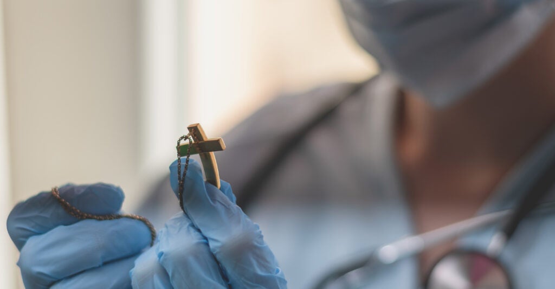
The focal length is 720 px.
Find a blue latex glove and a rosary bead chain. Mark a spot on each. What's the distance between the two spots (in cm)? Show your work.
Blue latex glove: at (208, 244), depth ≈ 33.1 cm
Rosary bead chain: at (101, 217), depth ≈ 35.4 cm
Difference in the image plane ≈ 5.6 cm
Depth difference = 35.4 − 33.1 = 2.3 cm
Total distance = √(difference in the image plane² + depth difference²) = √(5.6² + 2.3²) = 6.1 cm
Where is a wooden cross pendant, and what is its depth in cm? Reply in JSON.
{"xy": [205, 152], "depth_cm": 32.1}
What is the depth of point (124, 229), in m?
0.350
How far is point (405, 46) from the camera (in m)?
0.465
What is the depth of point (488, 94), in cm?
49.4
